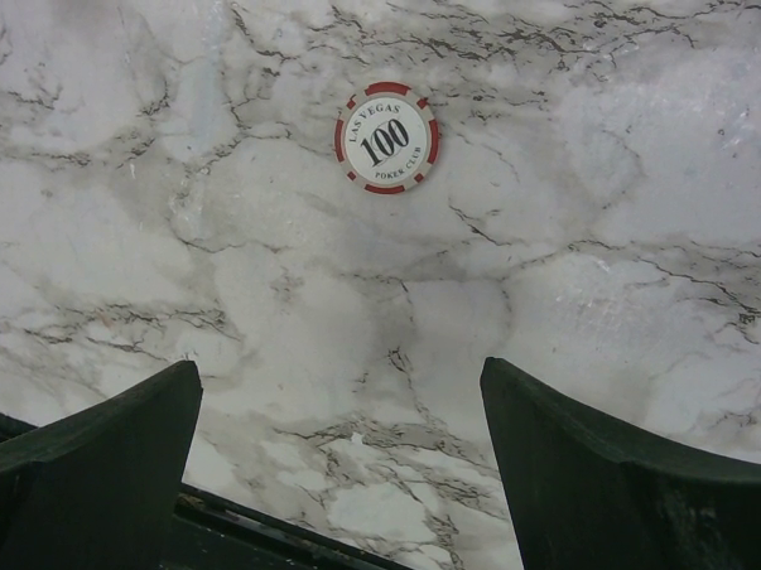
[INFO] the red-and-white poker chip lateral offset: right: 1.7 centimeters
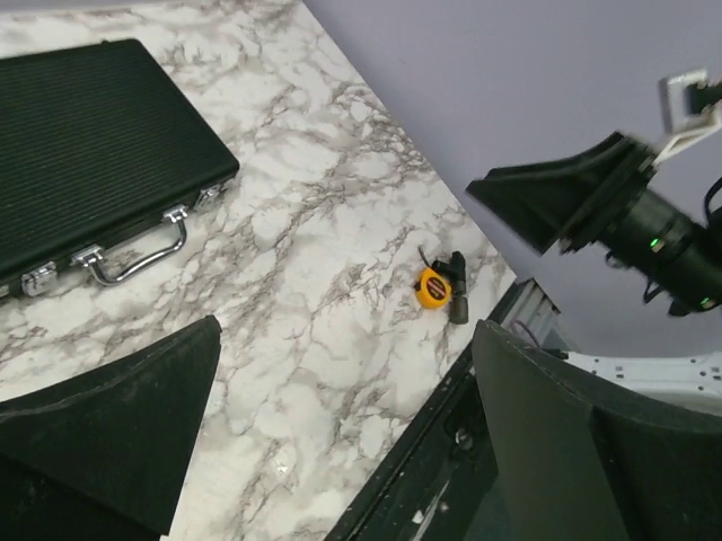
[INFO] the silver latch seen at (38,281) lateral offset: left: 29.3 centimeters
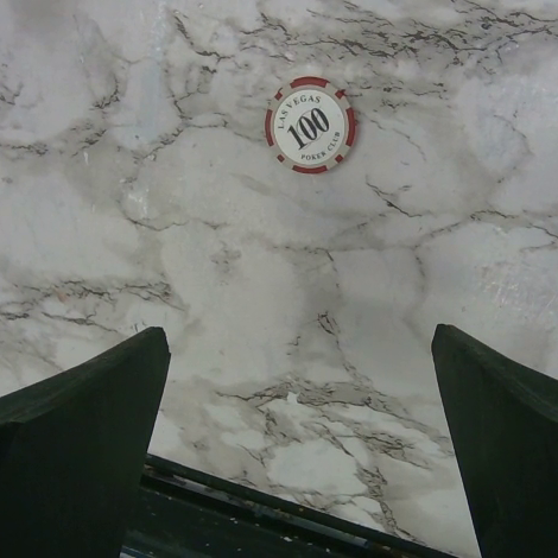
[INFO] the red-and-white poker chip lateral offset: right: 0.4 centimeters
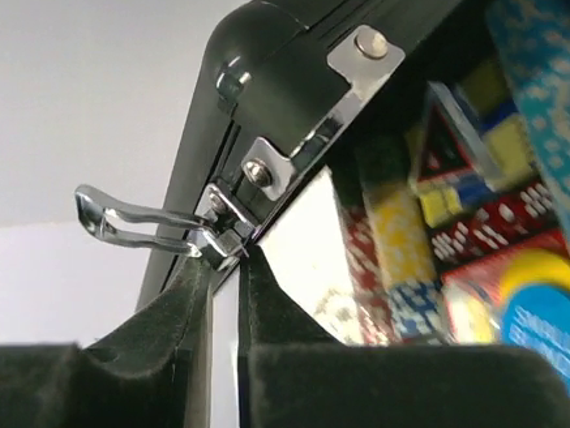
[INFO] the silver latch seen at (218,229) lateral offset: left: 0.3 centimeters
